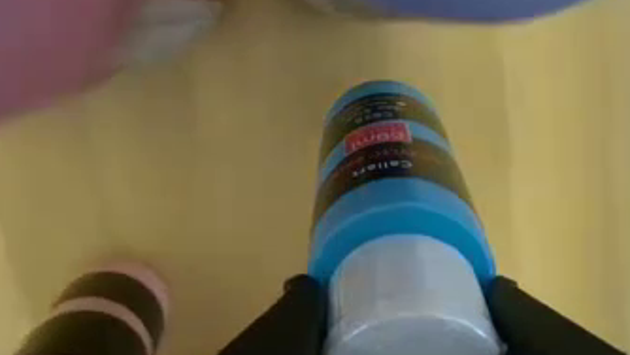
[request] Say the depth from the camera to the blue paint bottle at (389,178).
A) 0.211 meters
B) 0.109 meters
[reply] B
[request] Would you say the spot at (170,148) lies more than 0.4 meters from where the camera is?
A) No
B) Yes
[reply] A
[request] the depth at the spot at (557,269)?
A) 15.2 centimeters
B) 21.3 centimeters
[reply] B
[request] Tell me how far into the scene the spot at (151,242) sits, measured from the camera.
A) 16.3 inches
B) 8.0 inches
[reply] B
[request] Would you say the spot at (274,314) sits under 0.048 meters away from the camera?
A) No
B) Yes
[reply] A
